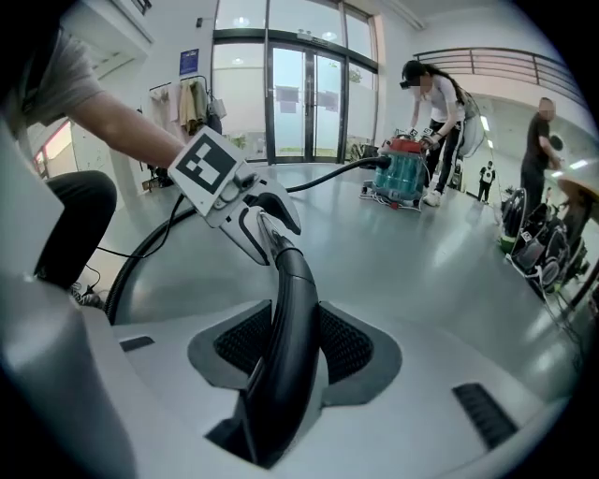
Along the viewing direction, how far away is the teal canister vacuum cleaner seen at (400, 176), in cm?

Approximately 73.6 cm

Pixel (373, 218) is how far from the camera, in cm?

Approximately 65.8 cm

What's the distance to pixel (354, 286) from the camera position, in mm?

Approximately 329 mm

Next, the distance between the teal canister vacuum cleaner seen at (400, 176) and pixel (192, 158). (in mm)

Approximately 1020 mm

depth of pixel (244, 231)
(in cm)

Approximately 19.5 cm

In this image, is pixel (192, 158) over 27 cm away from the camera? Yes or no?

No

